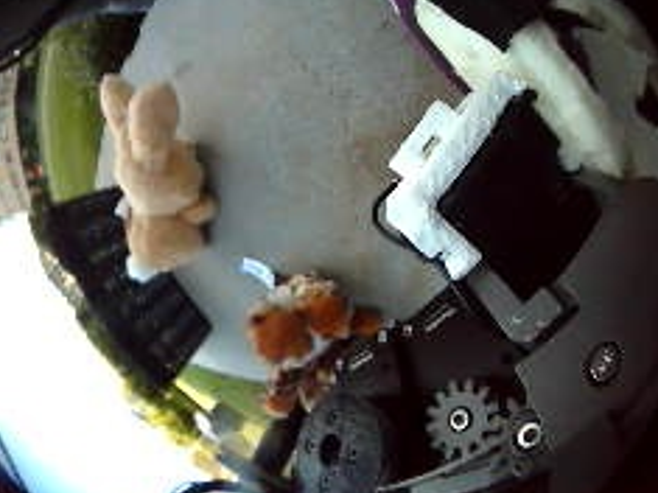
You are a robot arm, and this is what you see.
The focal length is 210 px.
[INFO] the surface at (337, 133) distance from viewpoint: 12.2 centimeters
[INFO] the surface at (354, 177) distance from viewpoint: 13.4 centimeters
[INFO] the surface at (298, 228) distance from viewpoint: 16.9 centimeters
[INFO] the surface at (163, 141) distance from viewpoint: 9.6 centimeters
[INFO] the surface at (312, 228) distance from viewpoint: 16.4 centimeters
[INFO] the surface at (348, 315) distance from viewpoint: 14.2 centimeters
